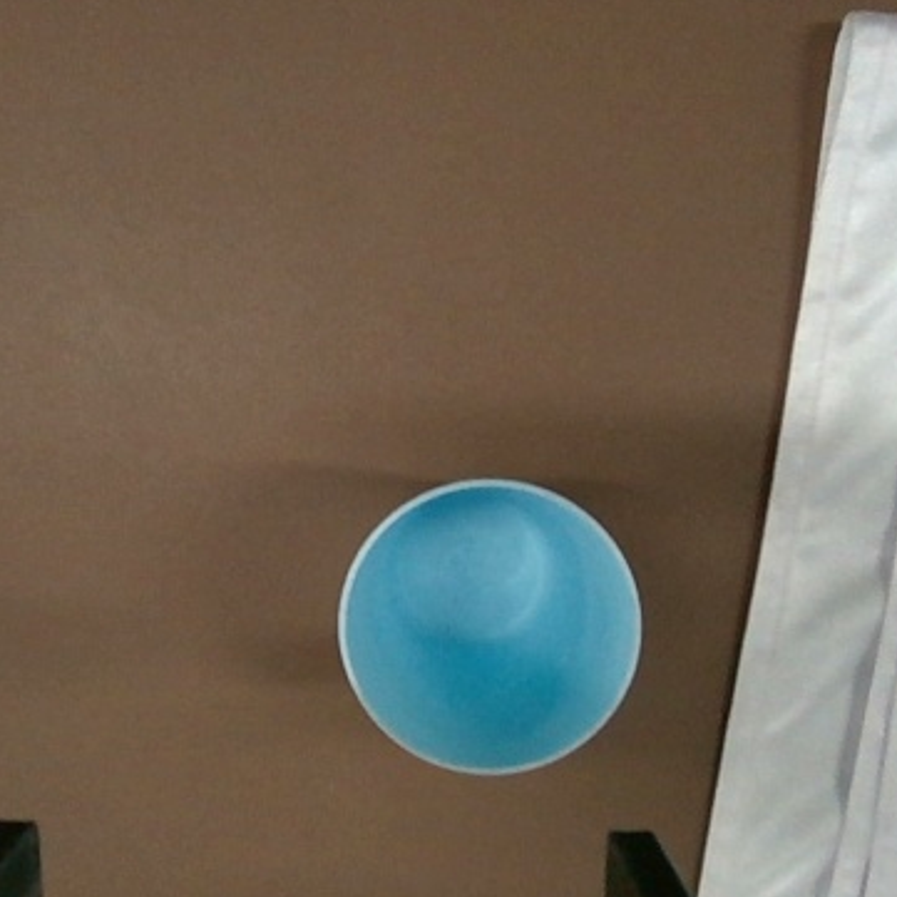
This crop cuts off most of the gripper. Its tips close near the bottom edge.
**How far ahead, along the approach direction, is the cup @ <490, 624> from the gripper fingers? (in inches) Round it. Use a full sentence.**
In the pointing direction, the distance still to close between the jaws and the cup @ <490, 624> is 6 in.

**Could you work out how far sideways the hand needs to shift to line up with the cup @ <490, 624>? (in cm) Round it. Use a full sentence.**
I need to move sideways to line up with the cup @ <490, 624>, and the move is 5 cm to the right.

